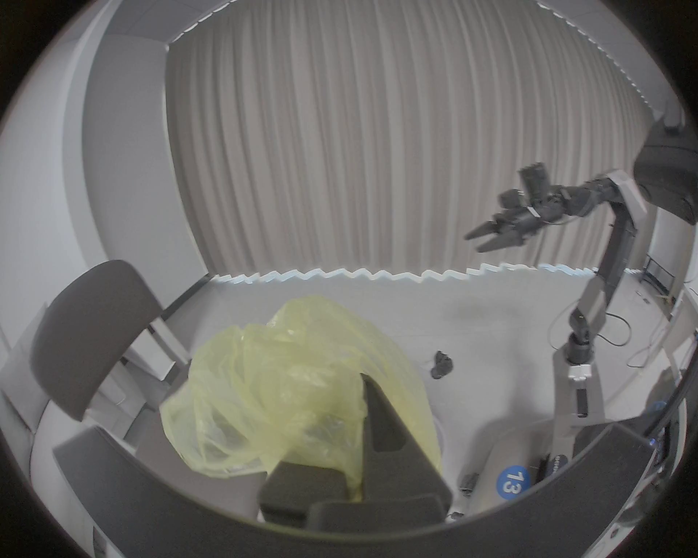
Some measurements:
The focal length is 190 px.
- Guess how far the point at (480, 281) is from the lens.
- 1.39 metres
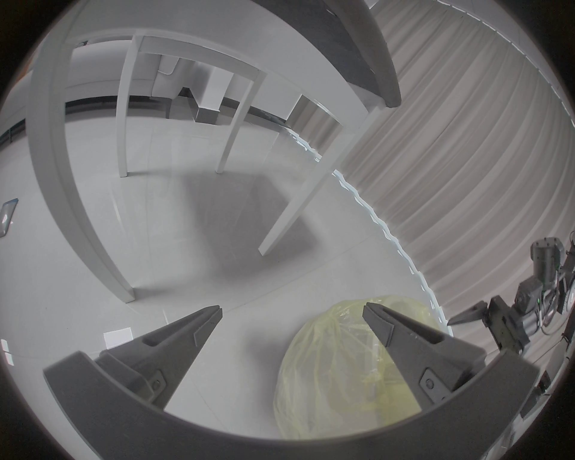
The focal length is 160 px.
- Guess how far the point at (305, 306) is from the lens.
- 0.38 metres
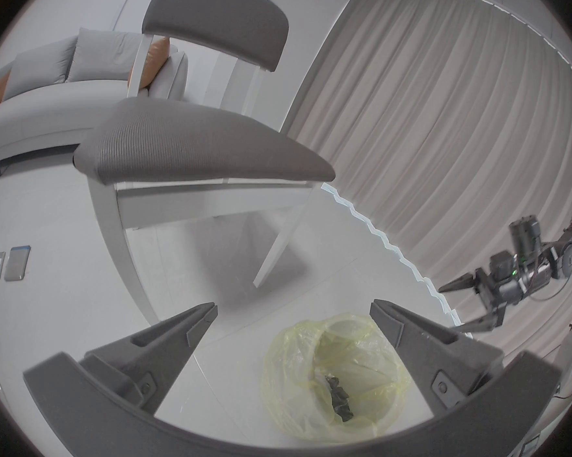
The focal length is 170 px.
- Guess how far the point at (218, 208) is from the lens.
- 0.21 metres
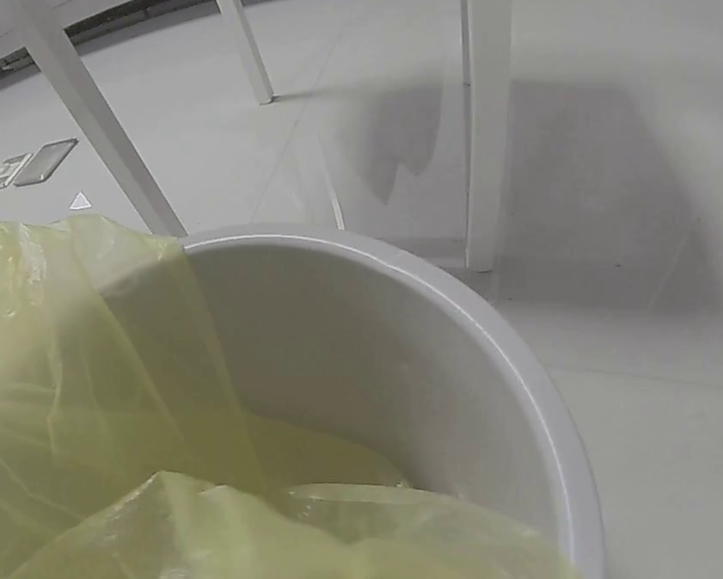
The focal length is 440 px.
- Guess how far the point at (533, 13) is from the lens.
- 0.80 metres
